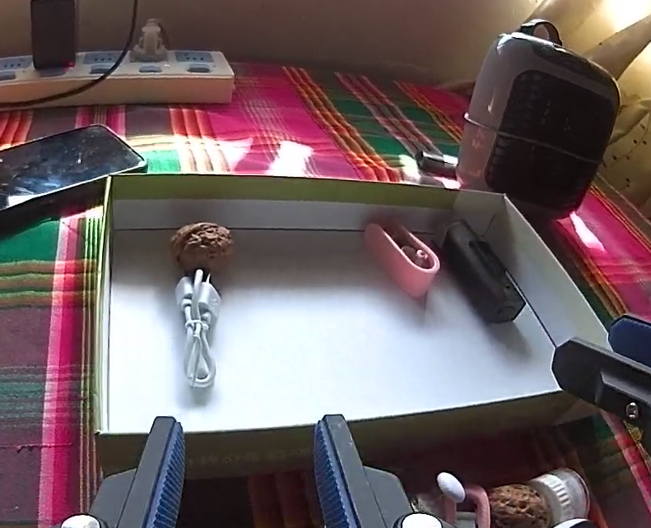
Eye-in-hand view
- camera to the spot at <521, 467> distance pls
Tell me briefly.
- Looks like 8.0 in.
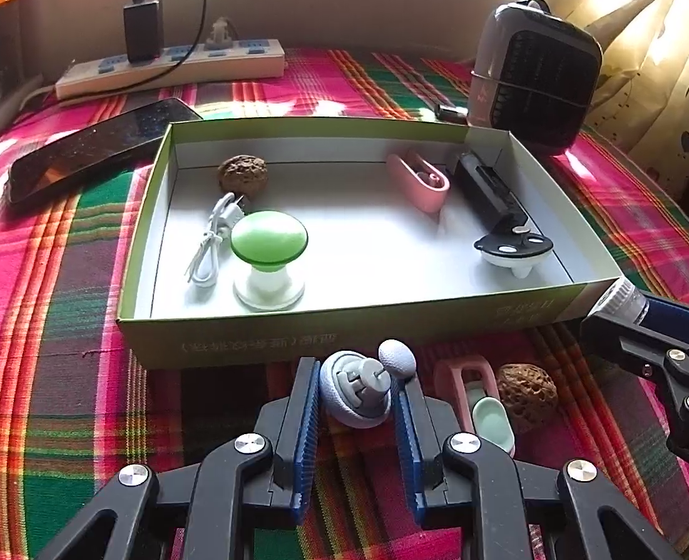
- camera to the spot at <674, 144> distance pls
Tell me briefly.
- Looks like 23.8 in.
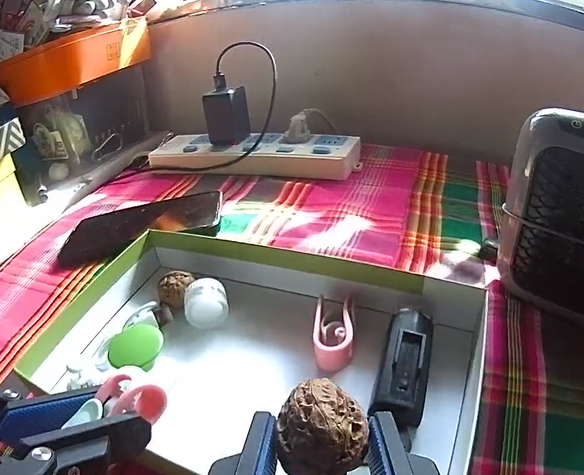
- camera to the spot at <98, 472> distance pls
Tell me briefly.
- Looks like 4.2 in.
